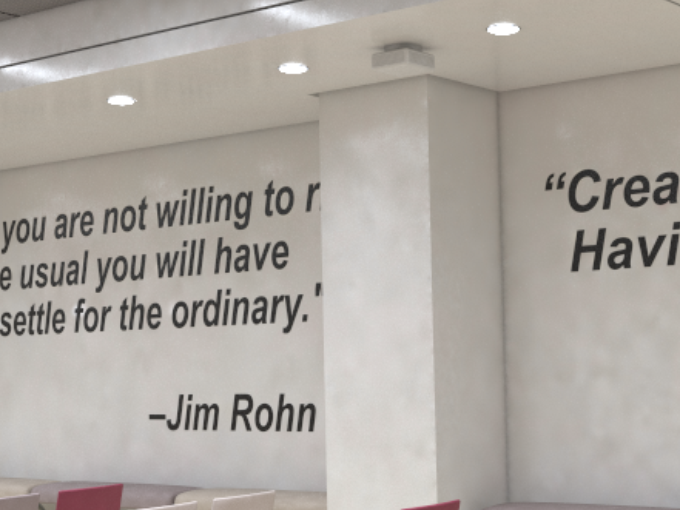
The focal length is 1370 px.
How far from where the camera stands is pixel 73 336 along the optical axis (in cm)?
1314

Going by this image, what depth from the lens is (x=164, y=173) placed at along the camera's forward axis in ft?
40.7

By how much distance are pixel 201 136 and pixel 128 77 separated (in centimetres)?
247

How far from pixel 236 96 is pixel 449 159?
5.49 ft

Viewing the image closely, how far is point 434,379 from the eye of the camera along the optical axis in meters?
9.27

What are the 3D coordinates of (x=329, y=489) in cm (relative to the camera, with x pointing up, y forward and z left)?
(-168, 985, 7)

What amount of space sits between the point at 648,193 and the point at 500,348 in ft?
5.28

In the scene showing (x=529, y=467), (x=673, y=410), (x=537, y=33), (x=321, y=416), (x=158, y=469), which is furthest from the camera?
(x=158, y=469)

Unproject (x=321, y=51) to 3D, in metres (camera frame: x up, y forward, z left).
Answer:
(1.27, 8.66, 0.11)

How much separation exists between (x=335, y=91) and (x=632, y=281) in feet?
8.36

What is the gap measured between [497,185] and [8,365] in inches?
235

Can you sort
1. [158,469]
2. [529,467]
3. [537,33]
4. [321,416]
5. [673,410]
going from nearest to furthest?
[537,33] → [673,410] → [529,467] → [321,416] → [158,469]

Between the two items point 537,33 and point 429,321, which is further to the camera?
point 429,321

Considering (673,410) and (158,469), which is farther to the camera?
(158,469)

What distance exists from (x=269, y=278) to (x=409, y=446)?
2630 millimetres

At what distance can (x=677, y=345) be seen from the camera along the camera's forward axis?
8981mm

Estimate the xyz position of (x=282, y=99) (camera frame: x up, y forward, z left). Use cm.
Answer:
(114, 1024, 41)

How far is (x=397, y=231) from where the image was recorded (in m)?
9.54

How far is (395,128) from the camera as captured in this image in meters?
9.58

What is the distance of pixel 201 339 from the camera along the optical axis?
473 inches

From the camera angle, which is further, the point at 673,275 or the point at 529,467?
the point at 529,467

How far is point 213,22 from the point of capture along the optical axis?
8.58m

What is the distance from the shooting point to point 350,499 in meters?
9.70
